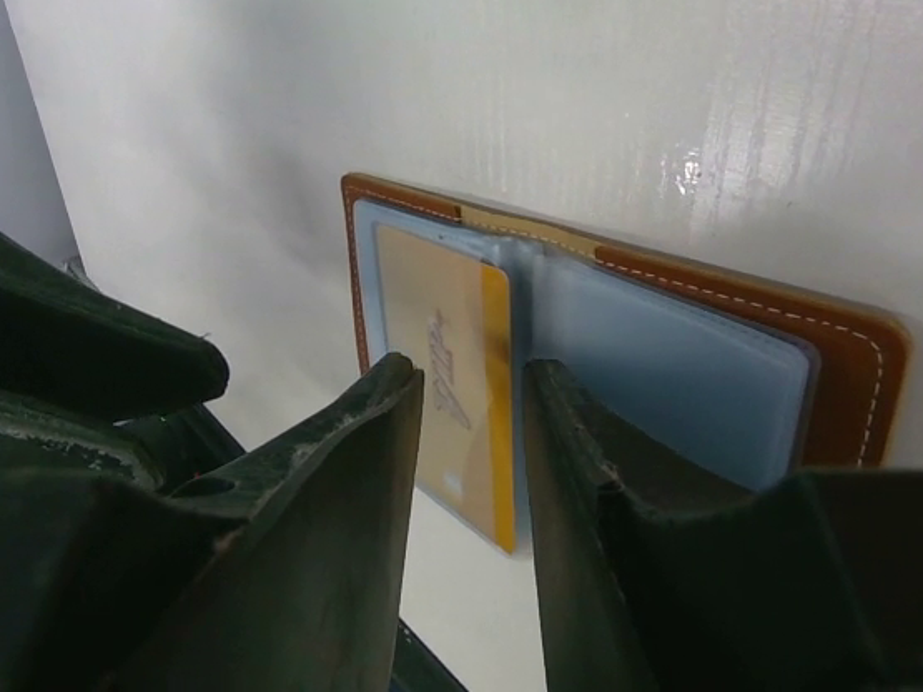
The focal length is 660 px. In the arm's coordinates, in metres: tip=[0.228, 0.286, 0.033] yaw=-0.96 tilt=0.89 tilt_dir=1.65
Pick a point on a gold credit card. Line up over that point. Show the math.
Gold credit card: pixel (446, 301)
Spot straight below the gripper: (511, 355)
Gap right in the image ≈ -0.025 m
Gap up in the image ≈ 0.005 m
Image right, in the arm's axes = (cos(yaw), sin(yaw)) = (cos(-0.96), sin(-0.96)) = (0.574, -0.819)
Image up, in the arm's axes = (-sin(yaw), cos(yaw)) = (0.819, 0.574)
Move = gap right × image right + gap up × image up = -0.025 × (0.574, -0.819) + 0.005 × (0.819, 0.574) = (-0.010, 0.023) m
Target = tip + move = (0.228, 0.286) + (-0.010, 0.023) = (0.218, 0.309) m
Length of the move = √((-0.010)² + 0.023²) = 0.025 m
Lined up before the move (within 0.02 m)? 0.025 ≥ 0.02, so no
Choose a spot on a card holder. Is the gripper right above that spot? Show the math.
Card holder: pixel (757, 376)
Spot straight below the gripper: (511, 355)
Gap right in the image ≈ 0.055 m
Gap up in the image ≈ 0.018 m (measured parallel to the ground, though from here the point appears below the landing spot)
Image right, in the arm's axes = (cos(yaw), sin(yaw)) = (cos(-0.96), sin(-0.96)) = (0.574, -0.819)
Image up, in the arm's axes = (-sin(yaw), cos(yaw)) = (0.819, 0.574)
Move = gap right × image right + gap up × image up = 0.055 × (0.574, -0.819) + 0.018 × (0.819, 0.574) = (0.046, -0.035) m
Target = tip + move = (0.228, 0.286) + (0.046, -0.035) = (0.274, 0.251) m
Length of the move = √(0.046² + (-0.035)²) = 0.058 m
Lined up (within 0.02 m)? 0.058 ≥ 0.02, so no
